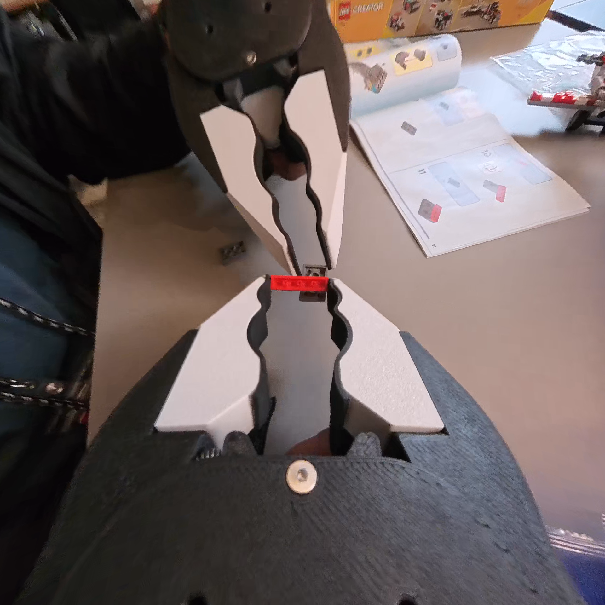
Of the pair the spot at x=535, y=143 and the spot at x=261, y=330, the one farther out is the spot at x=535, y=143.
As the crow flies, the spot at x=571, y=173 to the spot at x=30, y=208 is 46.5 cm.
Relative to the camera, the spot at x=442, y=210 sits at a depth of 20.9 cm.
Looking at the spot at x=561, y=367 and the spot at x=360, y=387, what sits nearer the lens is the spot at x=360, y=387.
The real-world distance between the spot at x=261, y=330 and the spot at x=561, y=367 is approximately 17.4 cm.
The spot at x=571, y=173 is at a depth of 20.9 cm.
